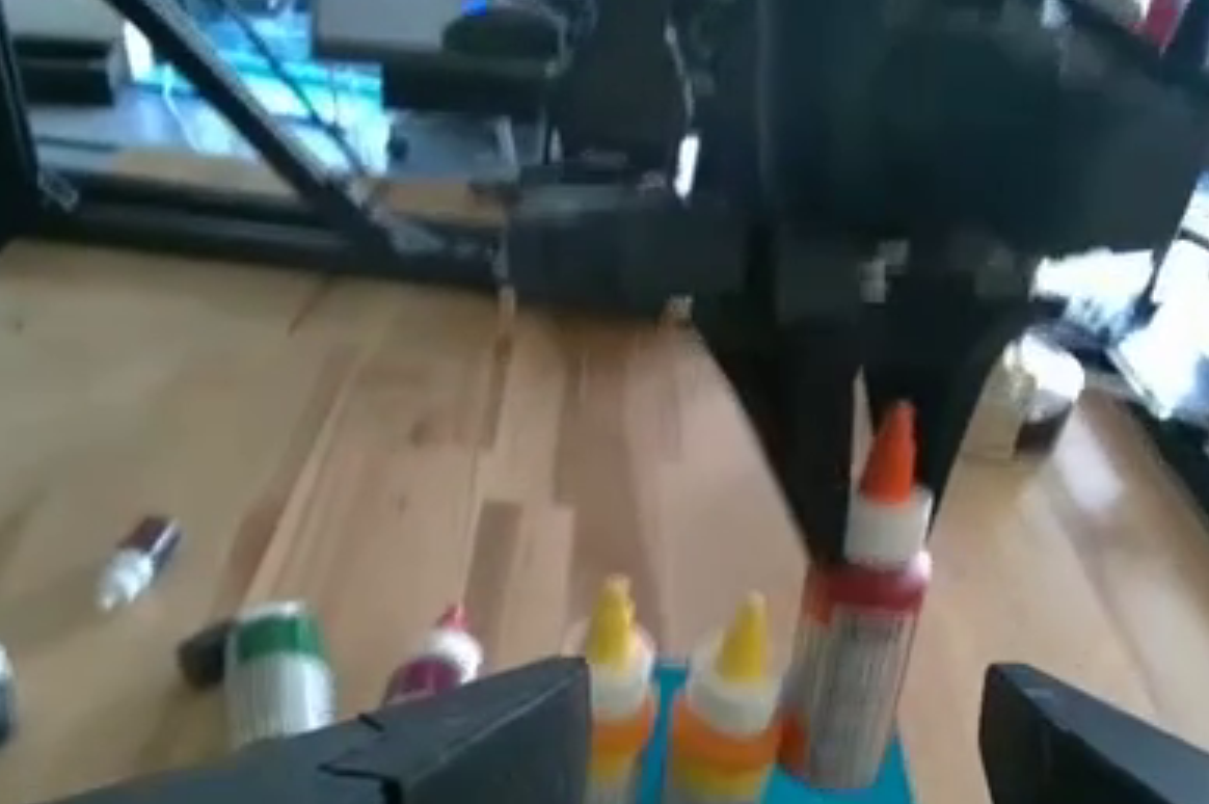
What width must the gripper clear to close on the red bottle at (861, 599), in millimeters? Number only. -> 32
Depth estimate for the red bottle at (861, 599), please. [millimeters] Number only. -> 274
